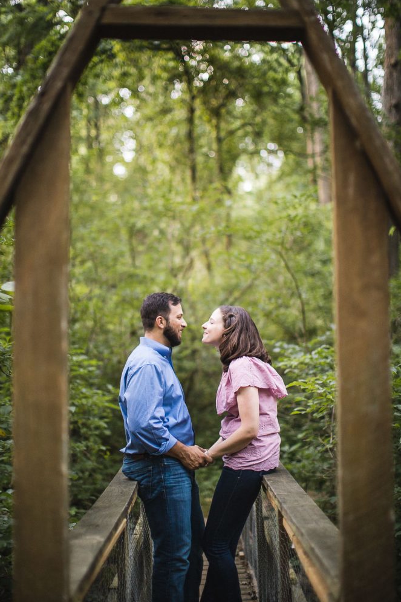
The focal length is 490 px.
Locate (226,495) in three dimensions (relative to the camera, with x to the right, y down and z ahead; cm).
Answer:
(14, 103, 259)

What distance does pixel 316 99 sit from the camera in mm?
7828

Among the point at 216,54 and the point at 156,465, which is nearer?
the point at 156,465

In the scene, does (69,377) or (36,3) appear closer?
(69,377)

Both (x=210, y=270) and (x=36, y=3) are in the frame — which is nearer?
(x=36, y=3)

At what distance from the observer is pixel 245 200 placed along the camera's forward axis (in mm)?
10468

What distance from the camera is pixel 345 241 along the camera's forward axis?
63.4 inches

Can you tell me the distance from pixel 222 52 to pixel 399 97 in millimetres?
4579

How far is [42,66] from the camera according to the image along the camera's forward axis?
537 cm

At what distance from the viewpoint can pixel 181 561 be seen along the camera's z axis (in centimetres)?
253

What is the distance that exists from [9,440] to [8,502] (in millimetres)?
436

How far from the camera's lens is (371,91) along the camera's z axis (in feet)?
21.7

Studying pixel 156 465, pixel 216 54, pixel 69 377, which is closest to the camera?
pixel 156 465

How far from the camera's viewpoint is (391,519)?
5.17 feet

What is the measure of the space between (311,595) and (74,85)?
2.21 m

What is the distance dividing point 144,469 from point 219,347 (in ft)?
2.57

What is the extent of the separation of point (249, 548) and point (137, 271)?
5.22 meters

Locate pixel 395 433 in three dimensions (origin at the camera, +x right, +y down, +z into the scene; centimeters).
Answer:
(142, 96, 355)

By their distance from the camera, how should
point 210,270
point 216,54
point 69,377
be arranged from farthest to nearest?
point 210,270, point 216,54, point 69,377

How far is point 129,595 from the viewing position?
246 centimetres

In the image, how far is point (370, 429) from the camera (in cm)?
158

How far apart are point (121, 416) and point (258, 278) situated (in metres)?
3.42

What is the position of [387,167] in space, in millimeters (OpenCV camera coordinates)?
(616, -440, 1601)
